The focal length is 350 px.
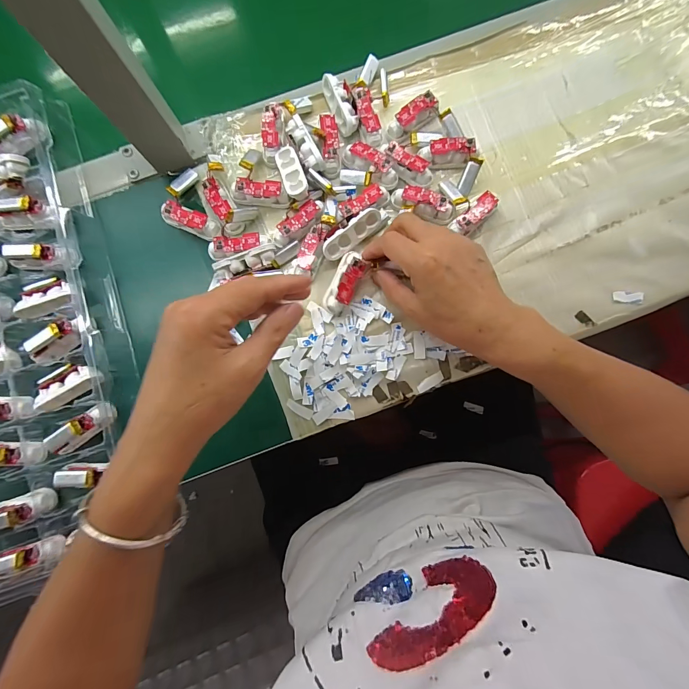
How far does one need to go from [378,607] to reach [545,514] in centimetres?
21.7

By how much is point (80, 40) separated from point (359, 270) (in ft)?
0.810

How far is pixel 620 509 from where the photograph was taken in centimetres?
55.6

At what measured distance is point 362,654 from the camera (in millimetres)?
230

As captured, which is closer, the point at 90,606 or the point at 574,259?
the point at 90,606

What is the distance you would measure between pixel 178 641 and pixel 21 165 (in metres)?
0.970

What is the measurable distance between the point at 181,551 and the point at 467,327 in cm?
105.8

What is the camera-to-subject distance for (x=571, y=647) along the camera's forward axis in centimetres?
17.9

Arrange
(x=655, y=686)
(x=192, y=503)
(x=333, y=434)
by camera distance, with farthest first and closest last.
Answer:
(x=192, y=503) > (x=333, y=434) > (x=655, y=686)

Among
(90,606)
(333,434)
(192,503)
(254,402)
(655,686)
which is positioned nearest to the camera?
(655,686)

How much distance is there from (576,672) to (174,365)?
0.257 meters

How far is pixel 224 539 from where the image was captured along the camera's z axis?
992 mm

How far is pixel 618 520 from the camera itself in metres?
0.558

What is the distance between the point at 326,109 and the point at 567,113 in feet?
0.817

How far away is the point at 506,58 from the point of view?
0.367 metres

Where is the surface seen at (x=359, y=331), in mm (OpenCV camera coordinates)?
(14, -13, 332)

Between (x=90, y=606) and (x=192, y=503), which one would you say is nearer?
(x=90, y=606)

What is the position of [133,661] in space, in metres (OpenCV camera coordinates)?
(-0.142, 0.213, 0.234)

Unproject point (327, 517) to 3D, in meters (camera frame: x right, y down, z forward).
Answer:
(-0.021, 0.214, 0.429)

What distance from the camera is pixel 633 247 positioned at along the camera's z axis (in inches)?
13.43

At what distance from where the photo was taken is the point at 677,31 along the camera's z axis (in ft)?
1.199

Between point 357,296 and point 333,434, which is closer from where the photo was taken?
point 357,296

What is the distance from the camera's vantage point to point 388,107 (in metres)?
0.363
